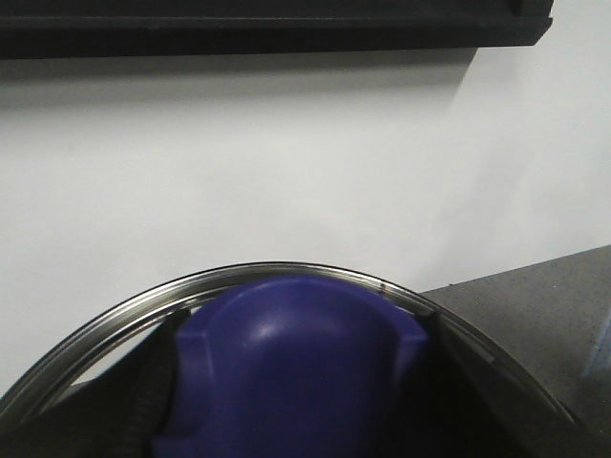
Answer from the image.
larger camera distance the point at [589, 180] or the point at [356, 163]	the point at [589, 180]
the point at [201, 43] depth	29.3 cm
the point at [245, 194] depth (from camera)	42.3 cm
